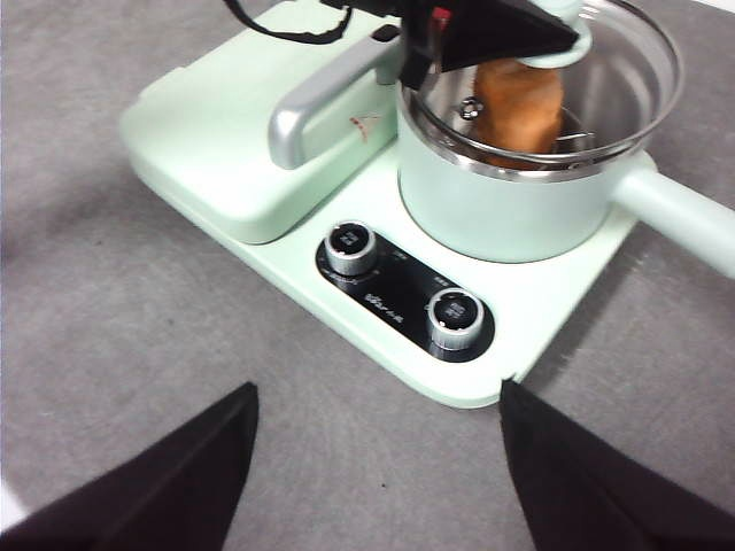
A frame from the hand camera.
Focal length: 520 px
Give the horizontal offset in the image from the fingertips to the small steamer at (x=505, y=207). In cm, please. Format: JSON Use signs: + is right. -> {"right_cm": 7.4}
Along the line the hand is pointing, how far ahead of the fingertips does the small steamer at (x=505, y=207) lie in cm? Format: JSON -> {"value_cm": 19.0}
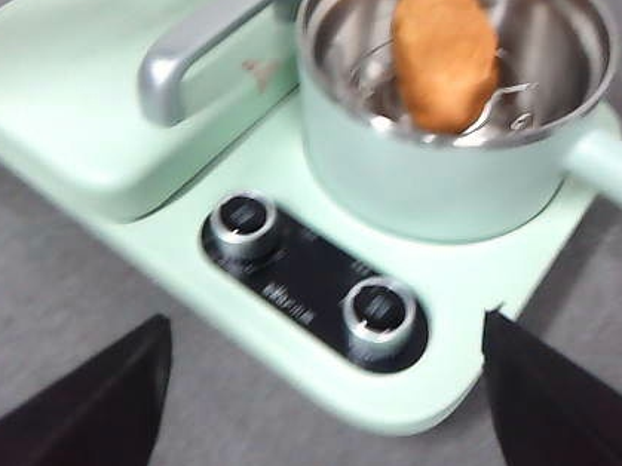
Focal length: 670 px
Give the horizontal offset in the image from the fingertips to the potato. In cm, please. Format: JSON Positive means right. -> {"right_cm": 6.0}
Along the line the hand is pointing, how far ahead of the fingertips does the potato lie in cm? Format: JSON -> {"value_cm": 23.0}
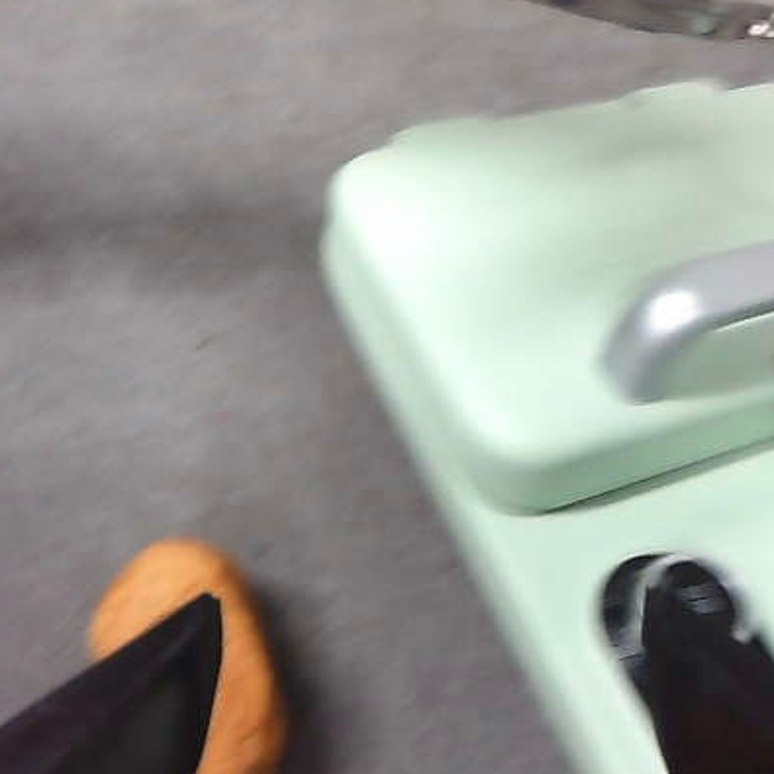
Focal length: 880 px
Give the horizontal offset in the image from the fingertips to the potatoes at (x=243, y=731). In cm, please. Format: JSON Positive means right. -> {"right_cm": -5.7}
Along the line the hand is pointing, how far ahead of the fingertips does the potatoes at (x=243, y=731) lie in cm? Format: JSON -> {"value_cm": 10.9}
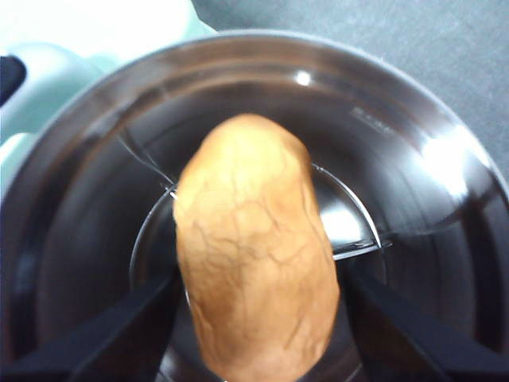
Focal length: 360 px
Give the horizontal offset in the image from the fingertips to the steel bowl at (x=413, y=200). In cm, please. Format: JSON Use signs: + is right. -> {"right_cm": 5.2}
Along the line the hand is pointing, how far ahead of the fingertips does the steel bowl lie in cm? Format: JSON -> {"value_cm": 1.0}
